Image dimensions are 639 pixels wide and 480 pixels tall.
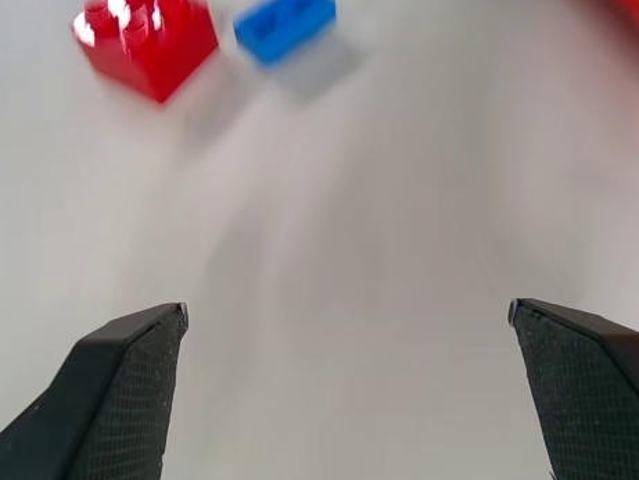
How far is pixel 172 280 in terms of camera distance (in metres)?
0.16

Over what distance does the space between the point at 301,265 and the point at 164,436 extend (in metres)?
0.08

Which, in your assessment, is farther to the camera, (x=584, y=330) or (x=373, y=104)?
(x=373, y=104)

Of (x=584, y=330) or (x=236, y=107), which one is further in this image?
(x=236, y=107)

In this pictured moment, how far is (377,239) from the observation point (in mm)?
166

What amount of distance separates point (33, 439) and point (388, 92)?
16.0 centimetres

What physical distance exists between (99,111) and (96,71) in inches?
0.57

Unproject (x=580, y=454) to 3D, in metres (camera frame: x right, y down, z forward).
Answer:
(0.037, 0.031, 0.076)

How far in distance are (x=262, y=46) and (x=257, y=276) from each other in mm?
78

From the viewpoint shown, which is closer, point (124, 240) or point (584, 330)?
point (584, 330)

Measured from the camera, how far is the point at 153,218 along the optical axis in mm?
170

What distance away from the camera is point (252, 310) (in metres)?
0.16

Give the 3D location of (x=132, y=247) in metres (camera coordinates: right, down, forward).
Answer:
(-0.056, 0.002, 0.165)

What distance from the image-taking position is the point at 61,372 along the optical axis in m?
0.07

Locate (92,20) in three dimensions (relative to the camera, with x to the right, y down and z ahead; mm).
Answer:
(-71, -68, 174)

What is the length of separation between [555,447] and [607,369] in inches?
0.78

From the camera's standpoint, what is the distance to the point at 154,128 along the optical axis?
186 millimetres

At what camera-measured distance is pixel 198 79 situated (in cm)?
19.4

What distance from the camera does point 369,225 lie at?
6.63 inches

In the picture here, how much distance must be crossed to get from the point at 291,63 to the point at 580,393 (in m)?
0.15

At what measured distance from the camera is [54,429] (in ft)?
0.20
